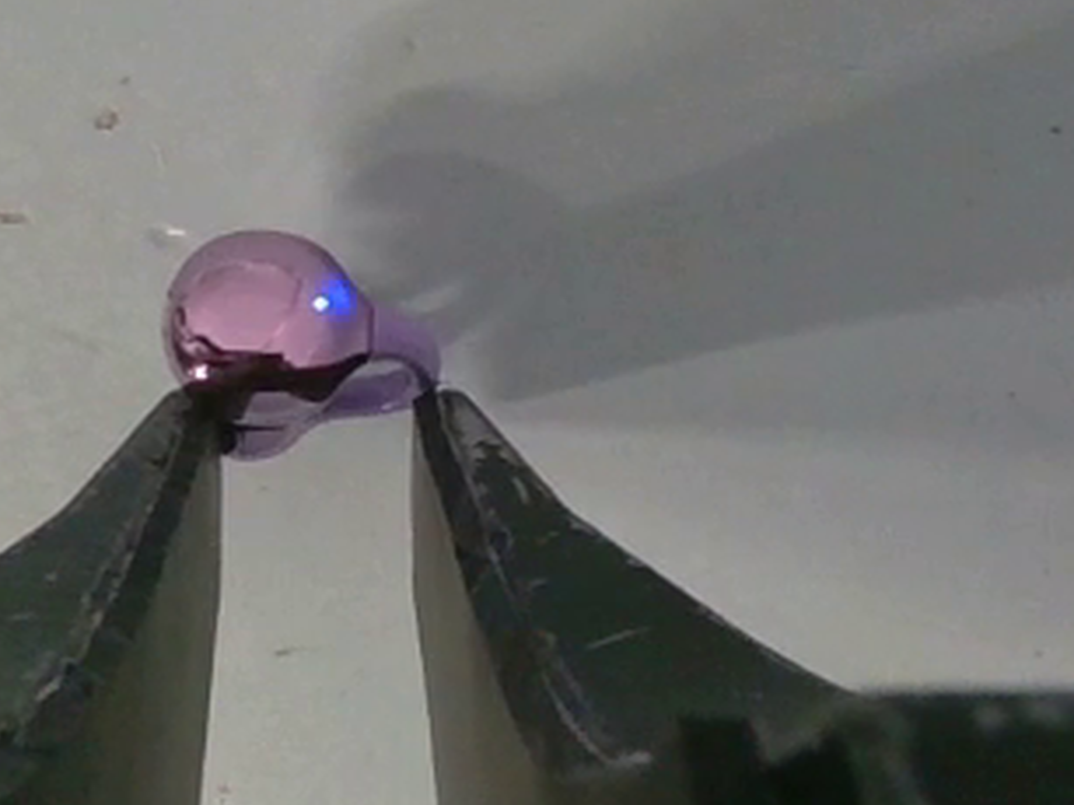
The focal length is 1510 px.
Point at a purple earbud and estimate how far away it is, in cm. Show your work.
Position in the image: (281, 341)
Opposite edges: (177, 371), (371, 301)
Size in pixels = √((371 − 177)² + (371 − 301)²) = 206 px
Actual size ≈ 2.1 cm
Depth = focal length × actual size / size in pixels = 1510 × 2.1 / 206 = 15.4 cm
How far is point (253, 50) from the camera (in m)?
0.147
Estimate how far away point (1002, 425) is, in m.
0.141
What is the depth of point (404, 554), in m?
0.163
